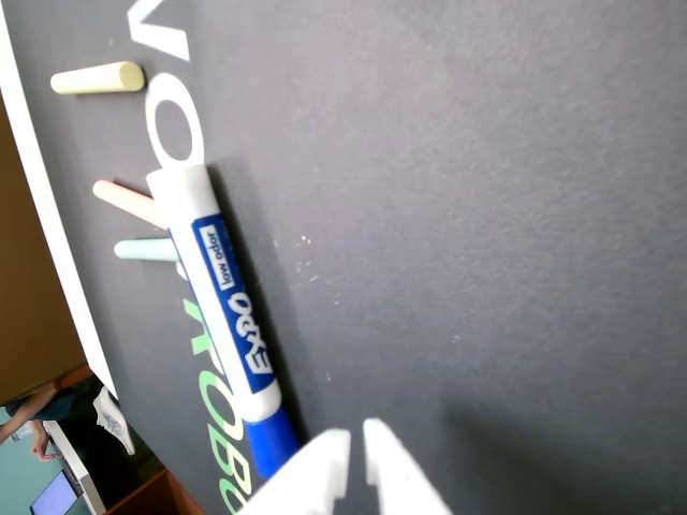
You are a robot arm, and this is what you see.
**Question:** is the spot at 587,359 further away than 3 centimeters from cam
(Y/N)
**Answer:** Y.

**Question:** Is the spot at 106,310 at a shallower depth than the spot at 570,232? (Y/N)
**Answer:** N.

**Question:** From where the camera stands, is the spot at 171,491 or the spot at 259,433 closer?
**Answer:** spot at 259,433

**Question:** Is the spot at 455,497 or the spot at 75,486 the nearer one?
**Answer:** spot at 455,497

